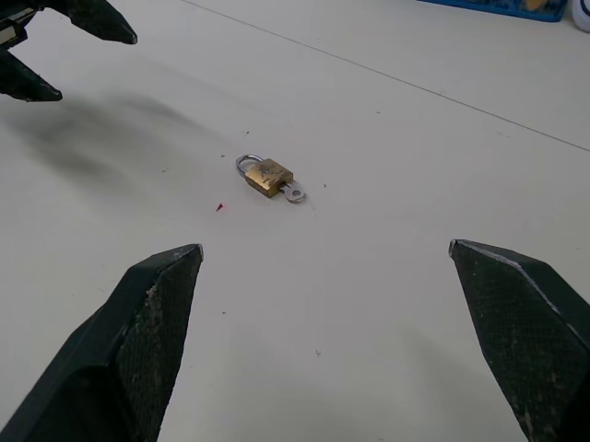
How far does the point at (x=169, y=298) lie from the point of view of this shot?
7.7 cm
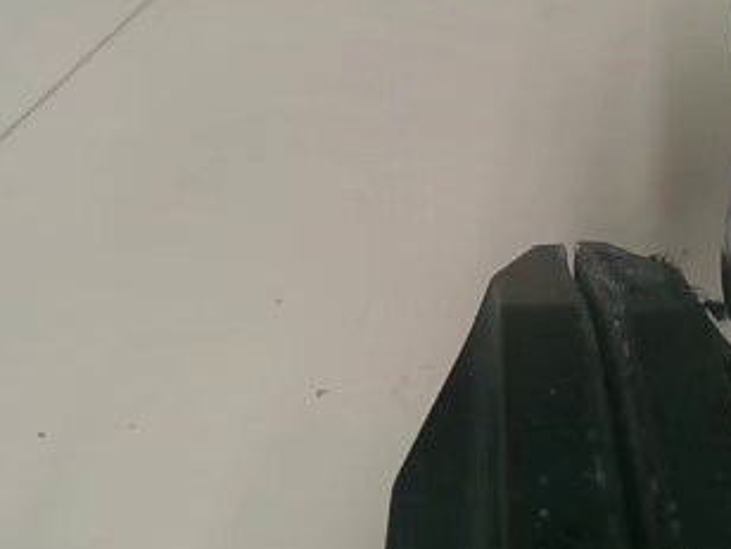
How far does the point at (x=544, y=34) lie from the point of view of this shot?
38.8 cm
